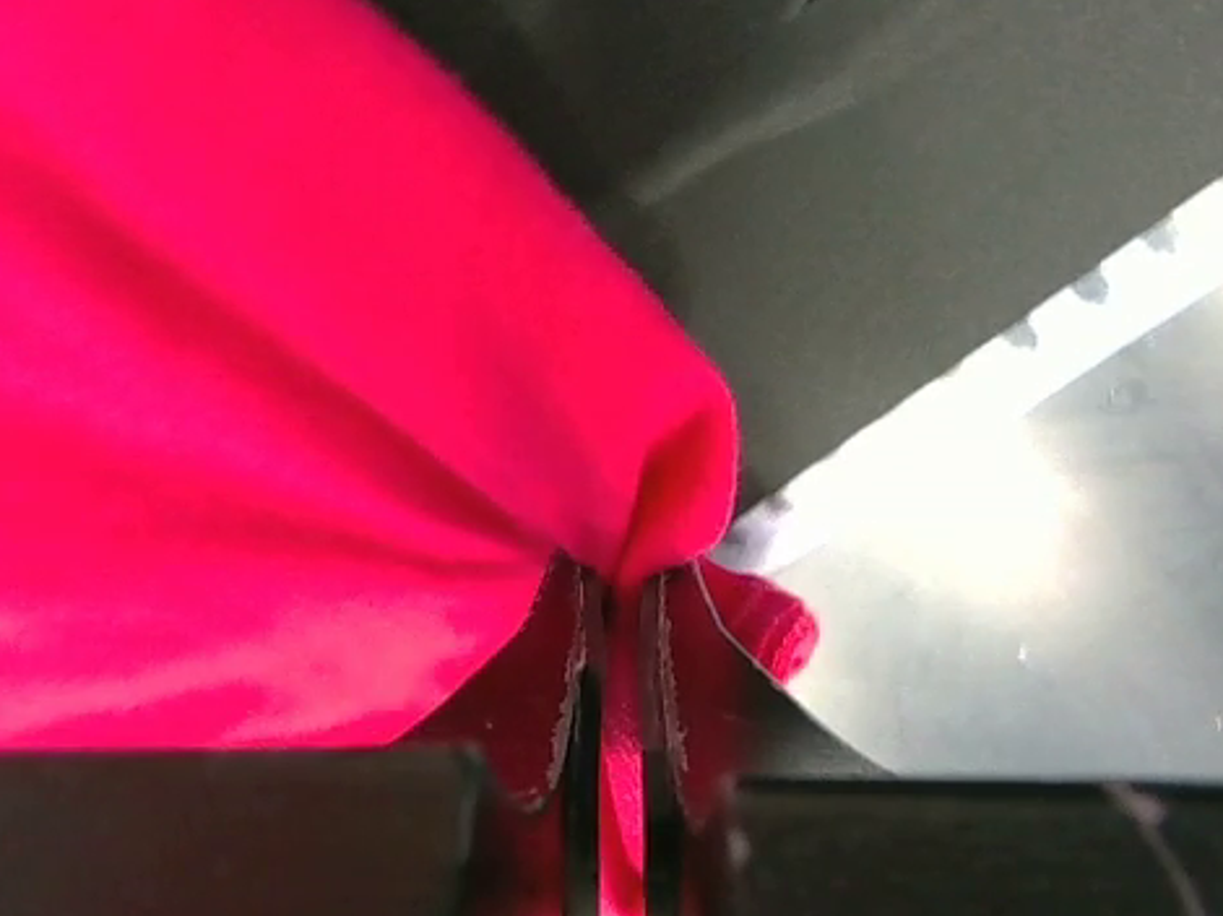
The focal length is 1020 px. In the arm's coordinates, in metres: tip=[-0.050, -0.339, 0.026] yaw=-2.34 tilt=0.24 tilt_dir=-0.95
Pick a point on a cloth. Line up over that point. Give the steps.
Cloth: at (219, 381)
Spot straight below the gripper: (620, 504)
Error right in the image ≈ -0.051 m
Error up in the image ≈ 0.033 m
Image right, in the arm's axes = (cos(yaw), sin(yaw)) = (cos(-2.34), sin(-2.34)) = (-0.696, -0.718)
Image up, in the arm's axes = (-sin(yaw), cos(yaw)) = (0.718, -0.696)
Move = error right · image right + error up · image up = -0.051 · (-0.696, -0.718) + 0.033 · (0.718, -0.696) = (0.059, 0.014) m
New position = tip + move = (-0.050, -0.339) + (0.059, 0.014) = (0.009, -0.325) m
Length of the move = √(0.059² + 0.014²) = 0.061 m
Lined up to begin with (within 0.02 m)? 0.061 ≥ 0.02, so no
